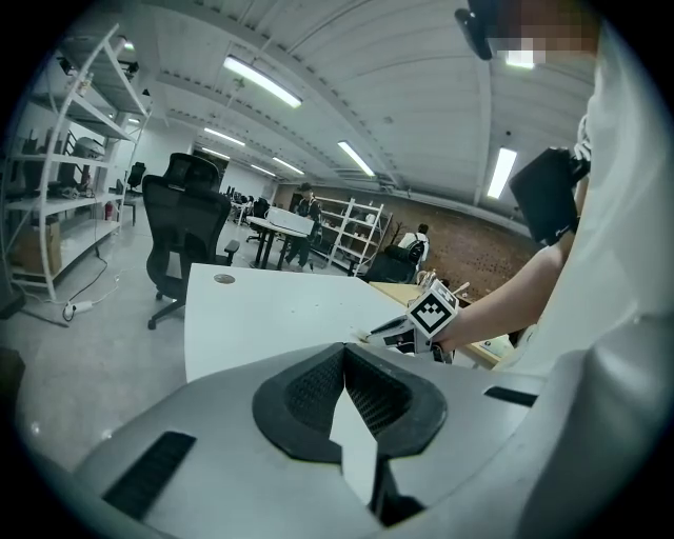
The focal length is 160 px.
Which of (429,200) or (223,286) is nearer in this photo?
(223,286)

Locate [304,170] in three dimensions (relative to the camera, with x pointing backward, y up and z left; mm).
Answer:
(-4846, 3259, 1209)

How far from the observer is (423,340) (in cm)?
25.1

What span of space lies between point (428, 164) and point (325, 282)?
333.0 centimetres

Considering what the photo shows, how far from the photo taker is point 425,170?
279.5cm

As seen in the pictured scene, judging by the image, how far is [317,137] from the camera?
301.0 cm

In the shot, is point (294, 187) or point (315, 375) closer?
point (315, 375)

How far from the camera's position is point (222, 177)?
14.351ft

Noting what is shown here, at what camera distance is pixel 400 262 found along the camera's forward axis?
6.004 ft

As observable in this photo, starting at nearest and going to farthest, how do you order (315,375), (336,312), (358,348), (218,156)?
(315,375) → (358,348) → (336,312) → (218,156)

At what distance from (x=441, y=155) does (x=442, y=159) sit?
118 mm

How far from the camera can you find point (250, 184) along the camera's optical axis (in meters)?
4.883

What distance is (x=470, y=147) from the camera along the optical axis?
1.614 meters

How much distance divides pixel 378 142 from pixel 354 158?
0.566 metres

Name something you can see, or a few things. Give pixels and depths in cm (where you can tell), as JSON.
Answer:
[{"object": "table", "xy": [253, 315], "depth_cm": 29.9}, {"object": "black office chair", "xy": [185, 227]}]

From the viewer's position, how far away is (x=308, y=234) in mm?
2498

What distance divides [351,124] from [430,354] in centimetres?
306.6

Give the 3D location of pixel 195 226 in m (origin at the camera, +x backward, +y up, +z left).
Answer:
(-0.623, 0.197, 0.730)
